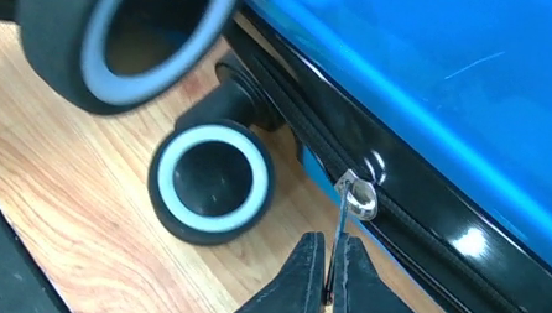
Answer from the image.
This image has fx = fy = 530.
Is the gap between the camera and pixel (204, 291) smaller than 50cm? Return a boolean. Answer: true
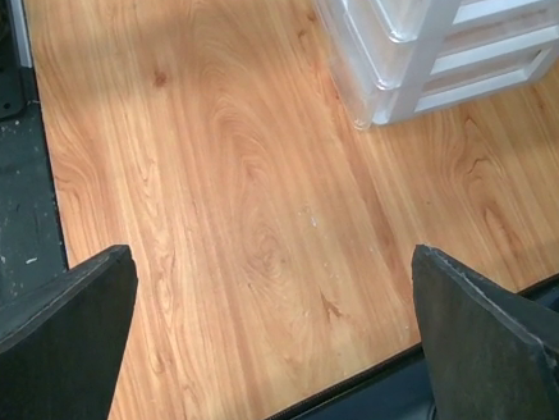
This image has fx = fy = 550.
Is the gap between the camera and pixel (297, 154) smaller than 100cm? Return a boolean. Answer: true
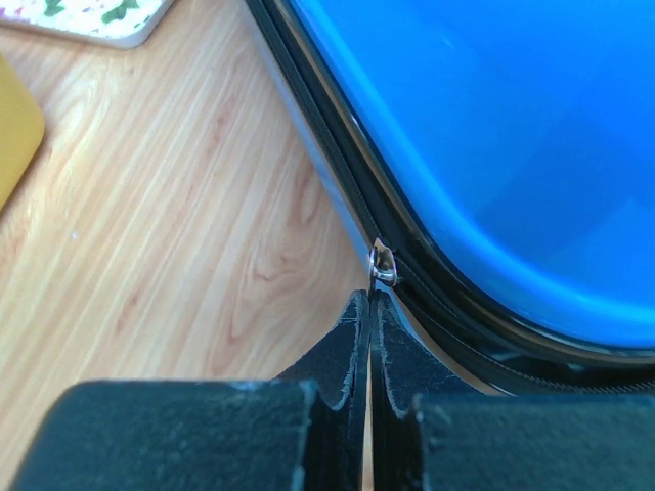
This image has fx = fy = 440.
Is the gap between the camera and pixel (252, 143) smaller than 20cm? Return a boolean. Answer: false
